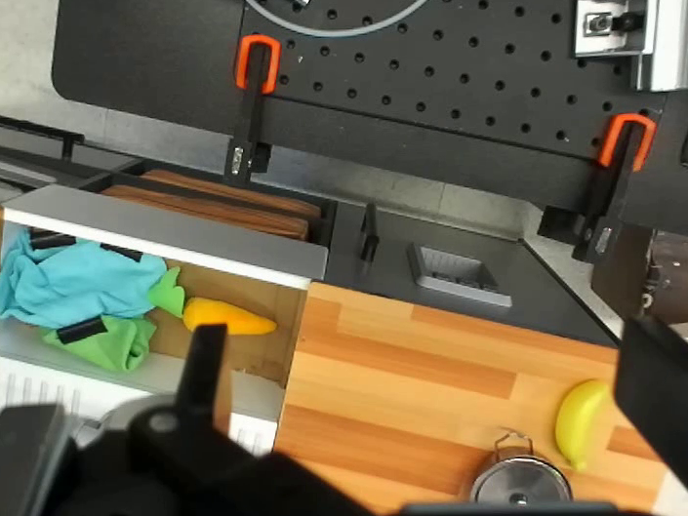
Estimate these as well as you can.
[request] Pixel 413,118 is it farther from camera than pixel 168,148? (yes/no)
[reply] No
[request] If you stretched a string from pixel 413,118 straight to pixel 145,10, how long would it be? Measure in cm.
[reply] 22.2 cm
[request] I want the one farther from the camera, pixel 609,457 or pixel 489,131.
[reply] Pixel 609,457
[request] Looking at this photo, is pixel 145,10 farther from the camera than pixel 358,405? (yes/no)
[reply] No
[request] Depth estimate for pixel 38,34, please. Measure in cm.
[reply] 125.0 cm
